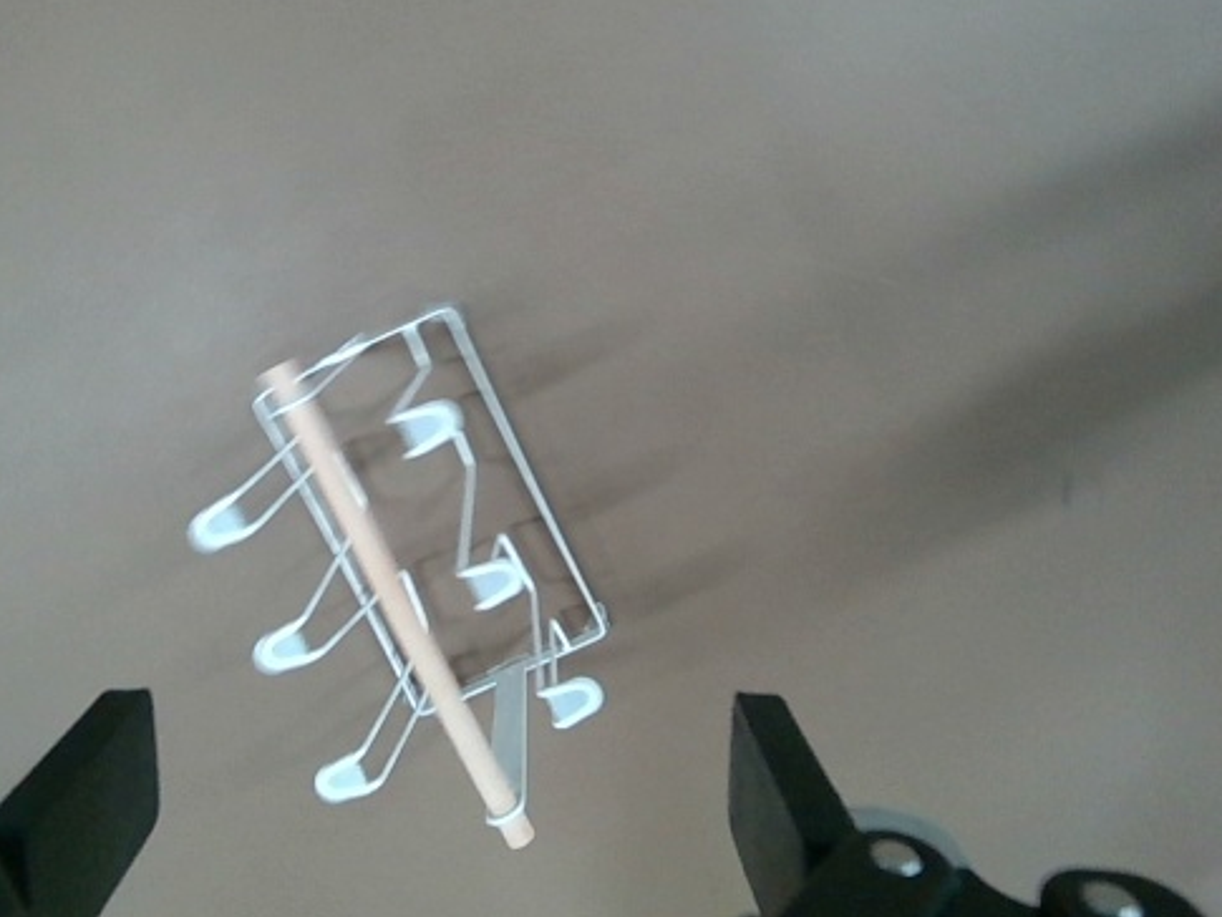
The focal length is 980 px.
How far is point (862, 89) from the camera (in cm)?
57.0
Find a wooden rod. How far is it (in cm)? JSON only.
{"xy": [308, 429], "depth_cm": 42.5}
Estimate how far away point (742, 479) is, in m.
0.605
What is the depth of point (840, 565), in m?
0.613
